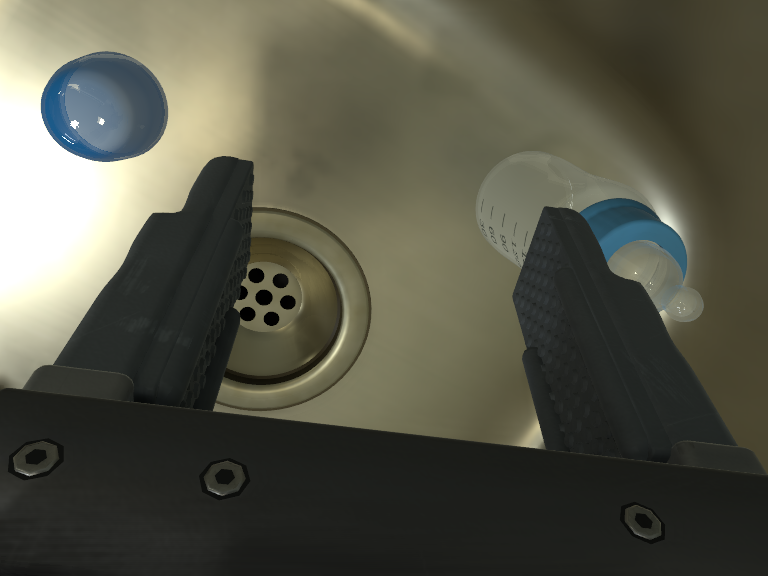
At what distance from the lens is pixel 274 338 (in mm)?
356

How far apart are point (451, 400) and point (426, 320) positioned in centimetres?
5.5

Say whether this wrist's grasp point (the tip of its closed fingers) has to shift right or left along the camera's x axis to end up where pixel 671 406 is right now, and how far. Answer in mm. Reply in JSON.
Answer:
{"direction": "right", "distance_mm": 42}

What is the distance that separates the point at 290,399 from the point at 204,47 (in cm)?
18.6

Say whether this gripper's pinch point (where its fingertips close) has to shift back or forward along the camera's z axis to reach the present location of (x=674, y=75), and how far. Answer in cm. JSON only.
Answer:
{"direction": "forward", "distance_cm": 8.9}

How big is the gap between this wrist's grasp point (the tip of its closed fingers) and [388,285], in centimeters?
17.8

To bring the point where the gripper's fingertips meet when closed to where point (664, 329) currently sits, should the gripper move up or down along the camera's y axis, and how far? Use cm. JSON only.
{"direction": "down", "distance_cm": 2.1}

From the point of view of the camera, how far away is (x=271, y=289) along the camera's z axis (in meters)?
0.35

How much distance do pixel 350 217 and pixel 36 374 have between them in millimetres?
243

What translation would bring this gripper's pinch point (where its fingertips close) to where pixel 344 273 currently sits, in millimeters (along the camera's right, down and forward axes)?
(-23, 6, 170)

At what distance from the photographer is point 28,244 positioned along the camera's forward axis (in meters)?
0.29

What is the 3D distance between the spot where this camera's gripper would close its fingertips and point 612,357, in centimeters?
6.7

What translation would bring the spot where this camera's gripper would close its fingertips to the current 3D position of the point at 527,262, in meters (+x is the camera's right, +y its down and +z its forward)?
(0.034, 0.007, 0.001)

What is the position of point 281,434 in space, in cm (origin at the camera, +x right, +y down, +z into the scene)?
(-1.1, 1.6, 6.6)

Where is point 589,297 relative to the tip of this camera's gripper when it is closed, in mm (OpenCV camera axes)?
(37, 16, -36)

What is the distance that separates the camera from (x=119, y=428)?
6.3 cm

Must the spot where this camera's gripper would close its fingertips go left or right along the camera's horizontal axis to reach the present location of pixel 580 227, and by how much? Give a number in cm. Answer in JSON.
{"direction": "right", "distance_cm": 4.3}

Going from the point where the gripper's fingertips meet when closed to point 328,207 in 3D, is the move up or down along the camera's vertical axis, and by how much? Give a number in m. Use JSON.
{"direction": "up", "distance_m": 0.027}

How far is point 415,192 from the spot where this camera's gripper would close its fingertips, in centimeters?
16.6

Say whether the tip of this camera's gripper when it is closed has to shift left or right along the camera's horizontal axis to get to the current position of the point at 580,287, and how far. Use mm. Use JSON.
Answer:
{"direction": "right", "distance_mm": 37}
